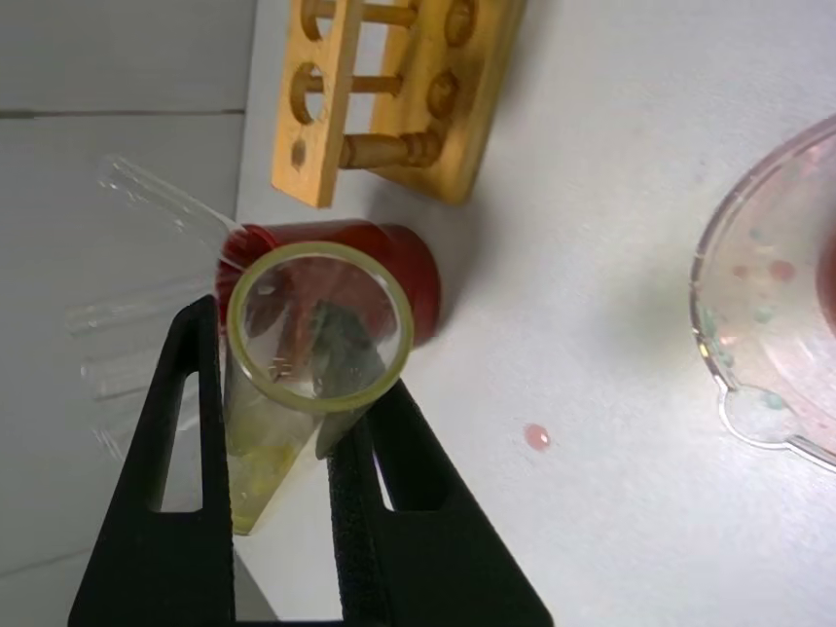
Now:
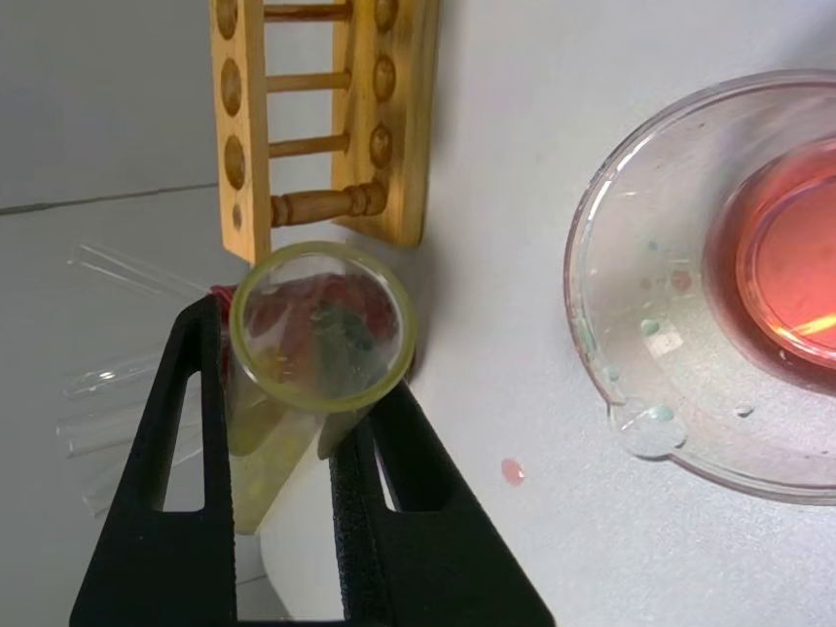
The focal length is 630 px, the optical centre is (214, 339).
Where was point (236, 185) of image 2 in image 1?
[302, 118]
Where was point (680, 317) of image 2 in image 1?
[784, 307]
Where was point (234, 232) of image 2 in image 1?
[290, 170]
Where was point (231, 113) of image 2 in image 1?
[311, 36]
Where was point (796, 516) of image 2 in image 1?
out of view
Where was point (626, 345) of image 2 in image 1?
[738, 330]
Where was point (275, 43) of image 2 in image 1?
out of view
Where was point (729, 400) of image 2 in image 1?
[832, 391]
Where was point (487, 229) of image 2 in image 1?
[552, 195]
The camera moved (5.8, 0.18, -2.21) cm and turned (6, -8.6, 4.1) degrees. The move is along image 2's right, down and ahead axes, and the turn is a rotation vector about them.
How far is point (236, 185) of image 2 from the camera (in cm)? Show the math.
Same point in image 1: (302, 118)
Lens distortion: small
Without the rotation = (302, 118) rotated by (-6, 8.6, -4.1) degrees = (383, 175)
Shift in x = 383 - 236 = 147 px
Pixels from centre = 383 - 214 = 169 px
Depth = (focal length * move right - pixels from centre * move ahead) / shift = (630 * 5.8 - 169 * (-2.21)) / 147 = (3654 - (-373.49)) / 147 = 4027.49 / 147 = 27.4 cm
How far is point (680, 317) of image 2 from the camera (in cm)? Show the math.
Same point in image 1: (784, 307)
Lens distortion: small
Without the rotation = (784, 307) rotated by (-6, 8.6, -4.1) degrees = (980, 322)
Shift in x = 980 - 680 = 300 px
Pixels from centre = 980 - 214 = 766 px
Depth = (focal length * move right - pixels from centre * move ahead) / shift = (630 * 5.8 - 766 * (-2.21)) / 300 = (3654 - (-1692.86)) / 300 = 5346.86 / 300 = 17.8 cm
